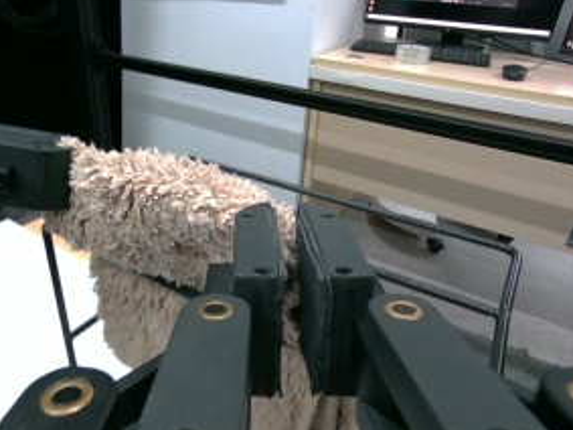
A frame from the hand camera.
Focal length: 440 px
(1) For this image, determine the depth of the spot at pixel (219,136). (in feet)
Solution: Roughly 5.6 ft
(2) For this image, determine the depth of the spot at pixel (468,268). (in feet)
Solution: Roughly 5.8 ft
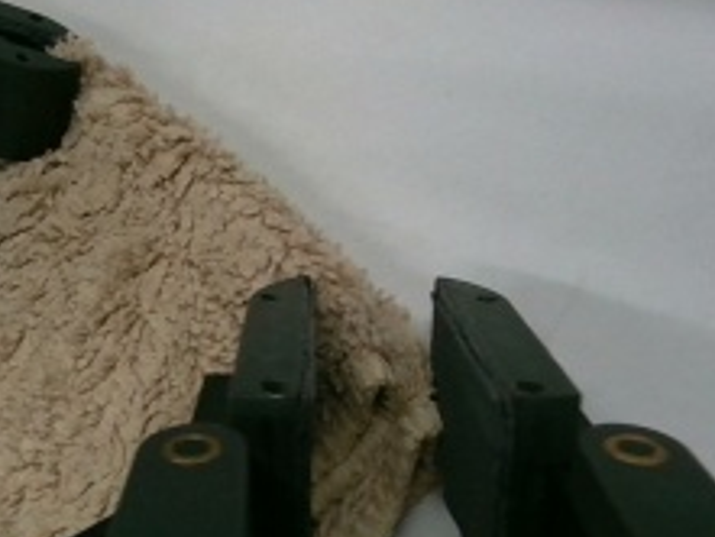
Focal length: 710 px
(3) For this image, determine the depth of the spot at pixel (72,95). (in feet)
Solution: Roughly 0.5 ft
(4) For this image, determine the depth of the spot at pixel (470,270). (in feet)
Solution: Roughly 0.4 ft
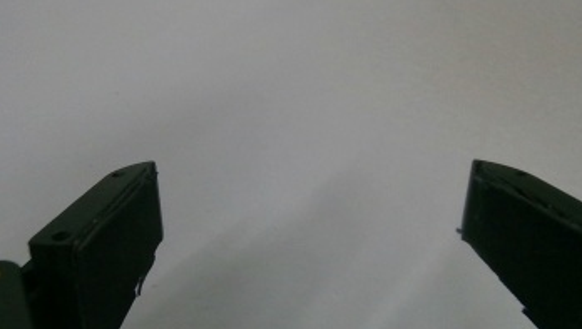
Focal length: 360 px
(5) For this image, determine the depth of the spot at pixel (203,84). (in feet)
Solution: Roughly 0.6 ft
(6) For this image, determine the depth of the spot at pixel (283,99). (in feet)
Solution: Roughly 0.6 ft
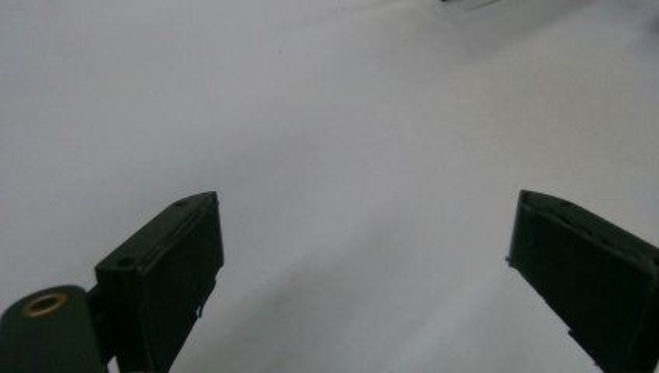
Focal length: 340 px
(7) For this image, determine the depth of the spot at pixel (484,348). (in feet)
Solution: Roughly 0.4 ft
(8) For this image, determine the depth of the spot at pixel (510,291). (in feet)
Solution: Roughly 0.5 ft
